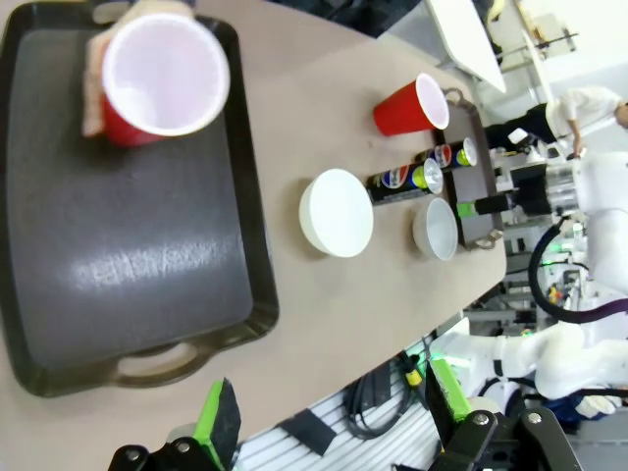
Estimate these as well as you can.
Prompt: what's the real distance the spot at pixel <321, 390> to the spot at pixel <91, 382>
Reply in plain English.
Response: Looks like 11.7 in.

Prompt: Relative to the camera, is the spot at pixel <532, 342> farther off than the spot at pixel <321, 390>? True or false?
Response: true

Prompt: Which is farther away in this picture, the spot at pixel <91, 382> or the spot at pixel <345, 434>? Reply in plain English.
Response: It would be the spot at pixel <345, 434>.

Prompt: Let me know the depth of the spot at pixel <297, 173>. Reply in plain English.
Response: The depth is 18.5 in.

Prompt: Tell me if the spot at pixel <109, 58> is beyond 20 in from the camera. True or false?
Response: false

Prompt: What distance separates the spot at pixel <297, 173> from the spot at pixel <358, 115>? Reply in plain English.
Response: It comes to 7.4 in.

